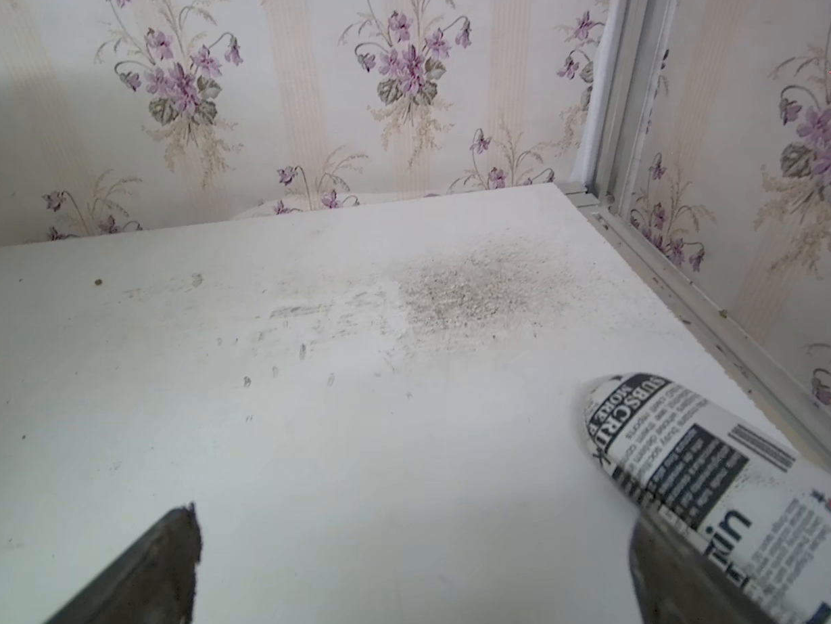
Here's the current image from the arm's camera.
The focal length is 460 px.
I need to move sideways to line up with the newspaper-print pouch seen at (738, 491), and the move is 13.6cm to the right.
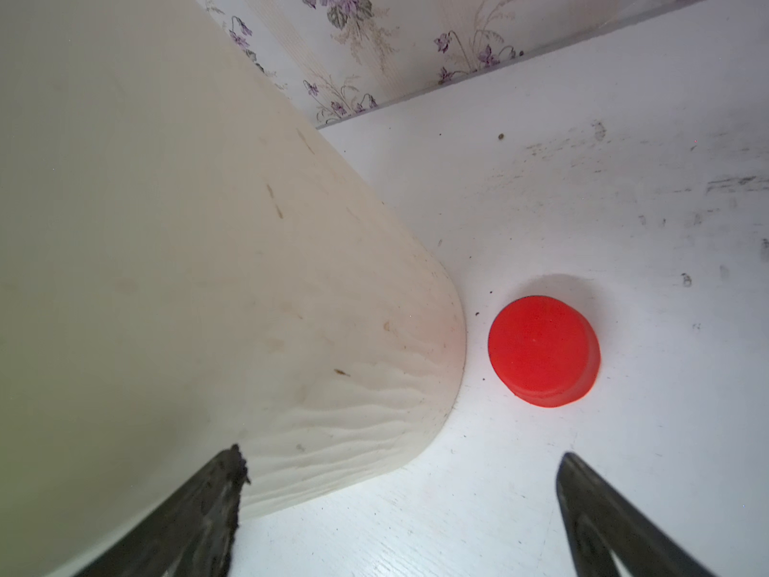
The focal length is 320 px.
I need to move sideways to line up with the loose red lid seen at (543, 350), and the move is 9.5cm to the right.
